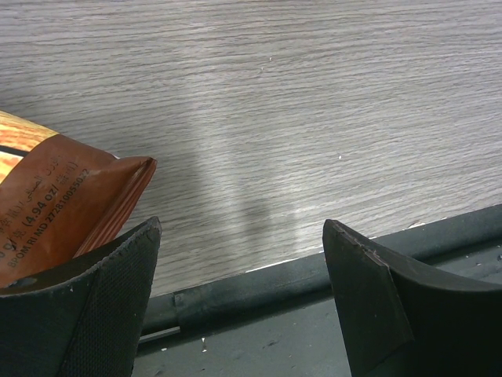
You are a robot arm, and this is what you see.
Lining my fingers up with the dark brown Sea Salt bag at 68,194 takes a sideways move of 6 centimeters left.
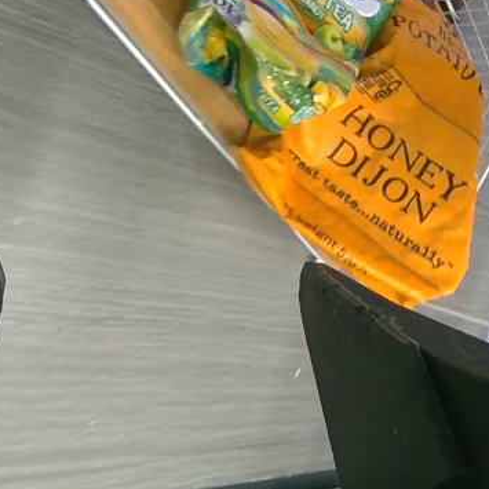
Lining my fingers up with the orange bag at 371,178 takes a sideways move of 14 centimeters right.
